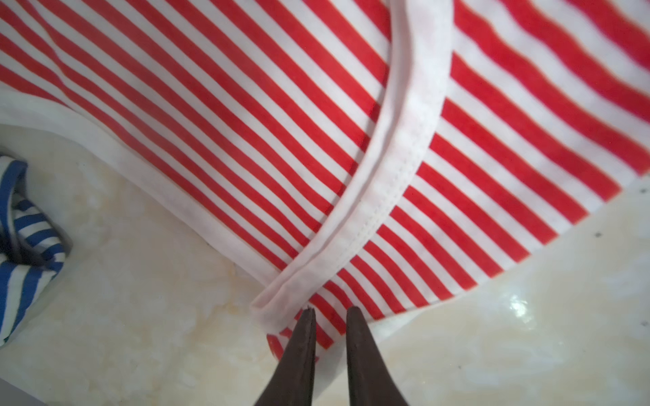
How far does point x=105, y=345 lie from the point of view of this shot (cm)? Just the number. 16.3
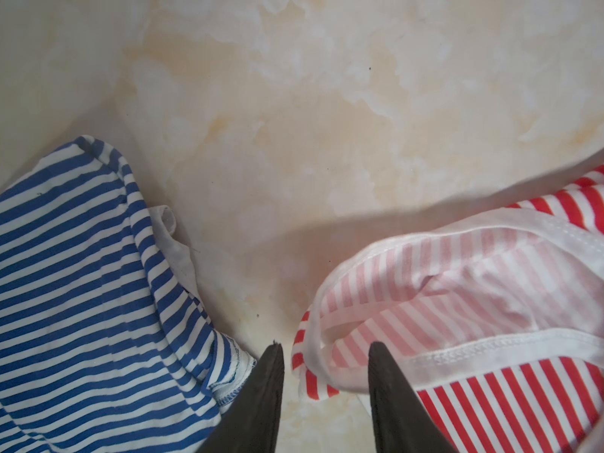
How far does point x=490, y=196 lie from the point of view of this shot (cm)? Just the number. 12.0
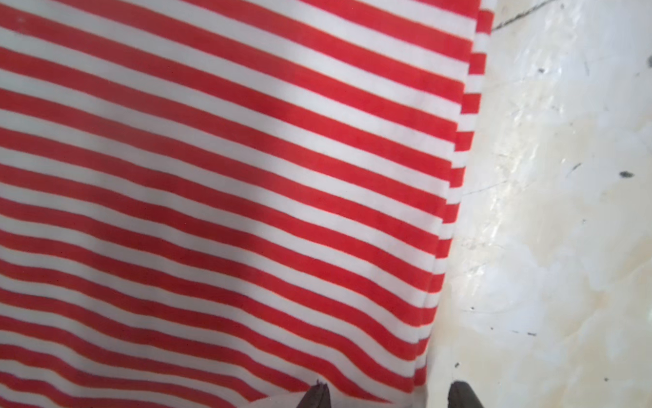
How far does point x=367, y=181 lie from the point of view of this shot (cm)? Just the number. 9.6
